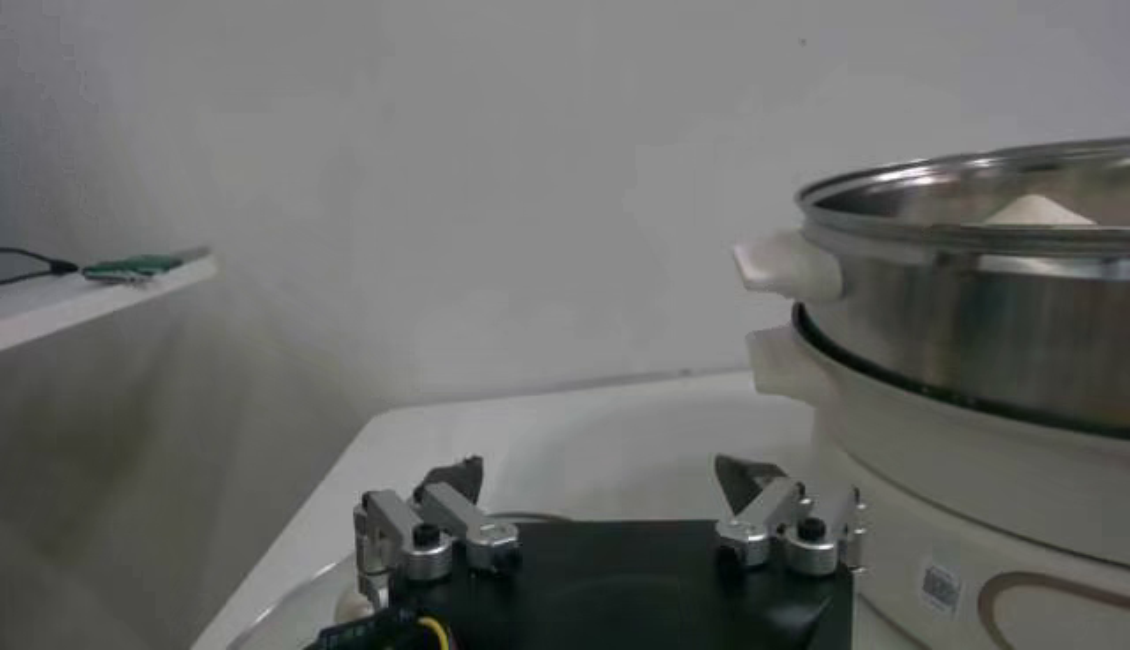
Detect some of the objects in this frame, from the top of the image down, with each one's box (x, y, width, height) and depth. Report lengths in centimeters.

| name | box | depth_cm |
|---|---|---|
| stainless steel steamer pot | [734, 140, 396, 298] | 23.7 |
| white electric cooker | [734, 141, 396, 509] | 22.1 |
| white shelf | [0, 256, 217, 94] | 38.3 |

